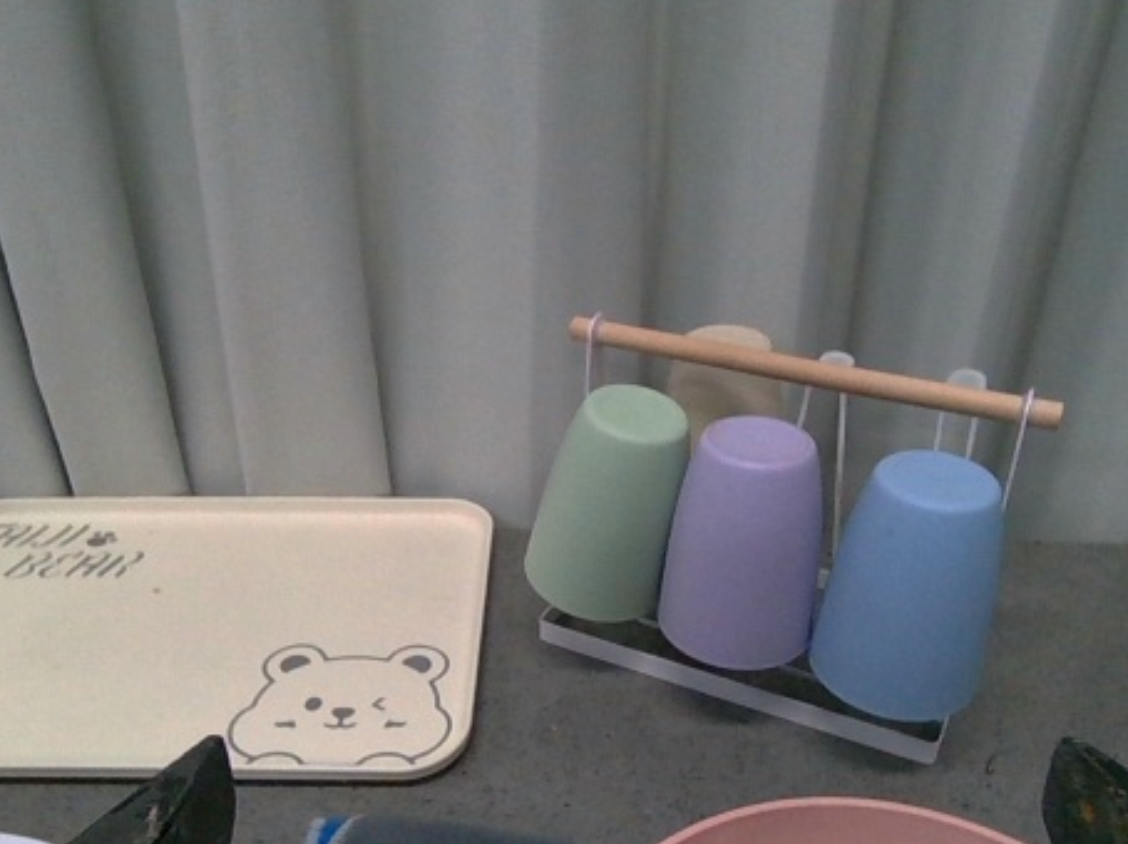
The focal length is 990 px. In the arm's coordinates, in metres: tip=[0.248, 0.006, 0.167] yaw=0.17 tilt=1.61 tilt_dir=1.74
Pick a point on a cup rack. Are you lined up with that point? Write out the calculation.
Cup rack: pixel (781, 691)
Spot straight below the gripper: below the picture
Gap right in the picture ≈ 0.113 m
Gap up in the picture ≈ 0.348 m
Picture right, in the arm's axes = (cos(yaw), sin(yaw)) = (cos(0.17), sin(0.17)) = (0.986, 0.169)
Picture up, in the arm's axes = (-sin(yaw), cos(yaw)) = (-0.169, 0.986)
Move = gap right · picture right + gap up · picture up = 0.113 · (0.986, 0.169) + 0.348 · (-0.169, 0.986) = (0.053, 0.362) m
Goal = tip + move = (0.248, 0.006) + (0.053, 0.362) = (0.301, 0.368) m
Distance to move = √(0.053² + 0.362²) = 0.366 m
Lined up (within 0.02 m)? 0.366 ≥ 0.02, so no
